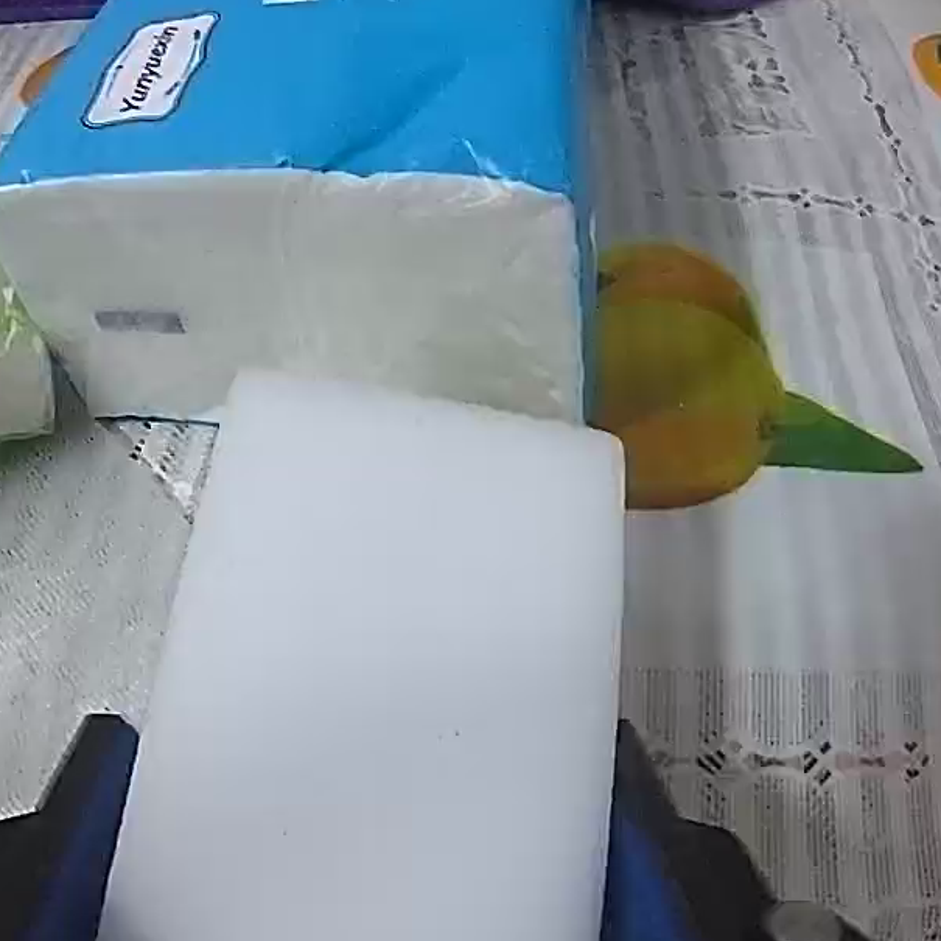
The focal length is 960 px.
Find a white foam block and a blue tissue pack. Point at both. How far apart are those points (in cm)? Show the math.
White foam block: at (358, 871), depth ≈ 9.2 cm
Blue tissue pack: at (307, 148), depth ≈ 11.8 cm
Difference in the image plane ≈ 8.3 cm
Depth difference = 11.8 - 9.2 = 2.6 cm
Total distance = √(difference in the image plane² + depth difference²) = √(8.3² + 2.6²) = 8.7 cm
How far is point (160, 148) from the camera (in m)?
0.12
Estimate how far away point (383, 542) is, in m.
0.11
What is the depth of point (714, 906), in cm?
7.7
